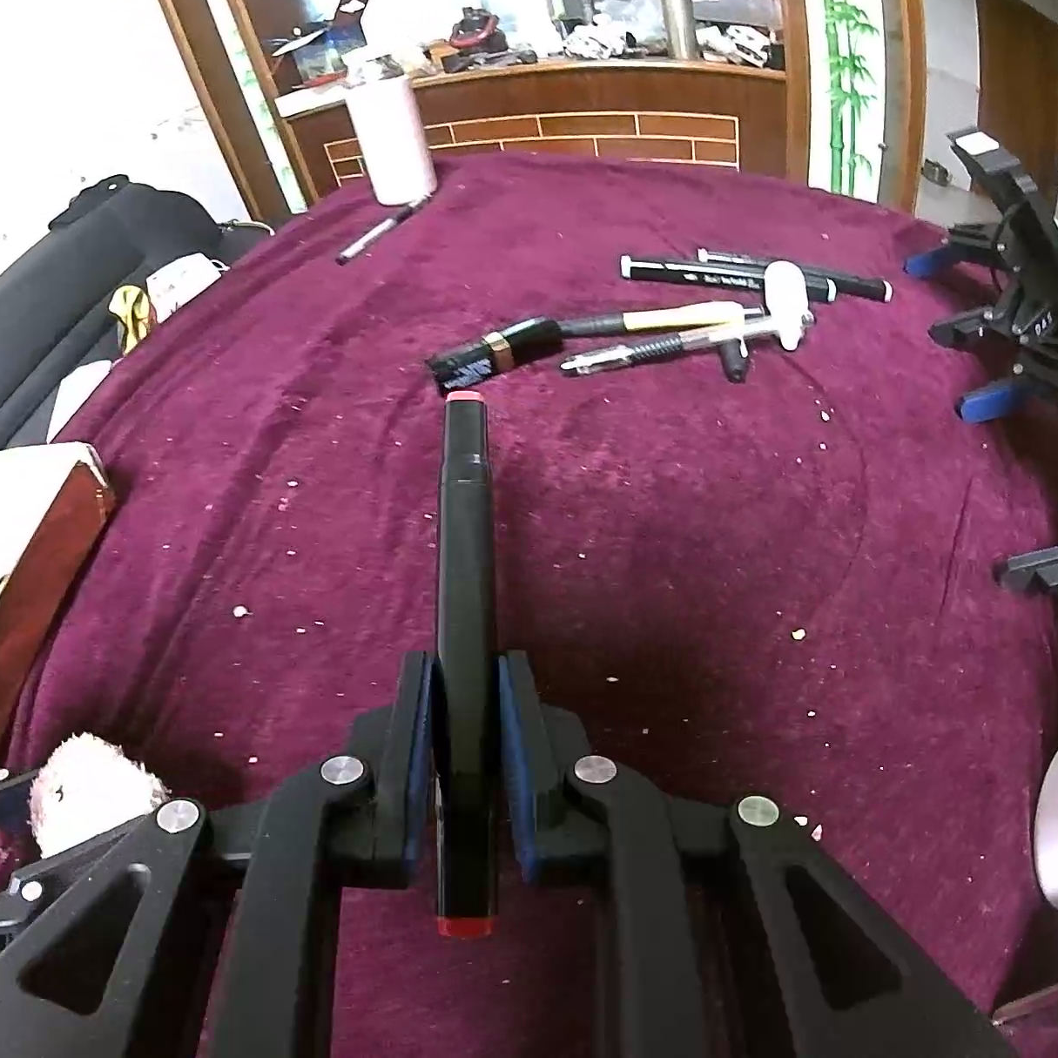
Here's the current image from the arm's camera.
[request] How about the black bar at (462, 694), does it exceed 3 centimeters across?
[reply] No
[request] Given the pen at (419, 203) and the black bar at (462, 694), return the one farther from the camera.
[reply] pen
